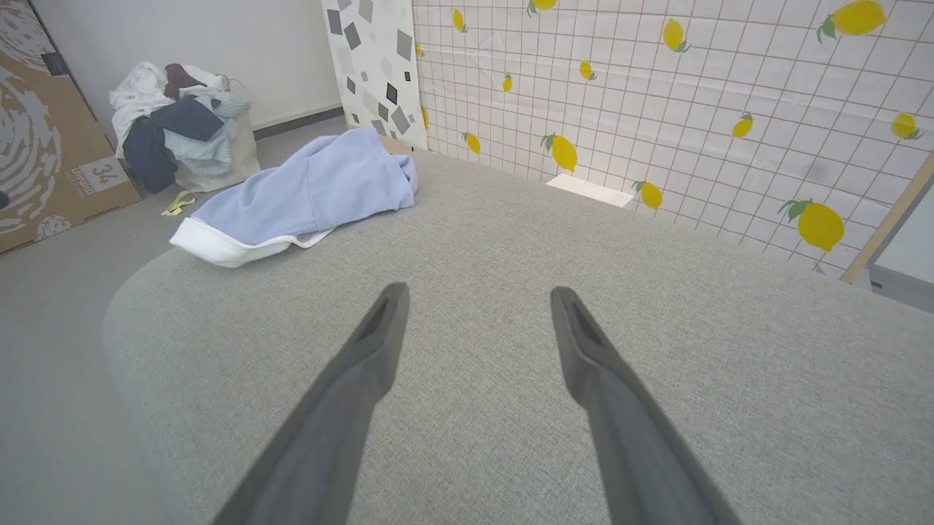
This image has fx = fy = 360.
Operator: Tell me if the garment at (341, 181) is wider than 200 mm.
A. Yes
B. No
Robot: B
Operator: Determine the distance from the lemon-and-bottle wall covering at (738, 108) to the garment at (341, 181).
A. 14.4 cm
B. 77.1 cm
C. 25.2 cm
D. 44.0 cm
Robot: B
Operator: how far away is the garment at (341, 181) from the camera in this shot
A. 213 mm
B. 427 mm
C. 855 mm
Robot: B
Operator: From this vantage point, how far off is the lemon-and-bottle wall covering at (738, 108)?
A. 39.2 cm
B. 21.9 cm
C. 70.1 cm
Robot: C
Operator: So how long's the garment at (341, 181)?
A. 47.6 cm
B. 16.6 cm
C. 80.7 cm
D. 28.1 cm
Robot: D
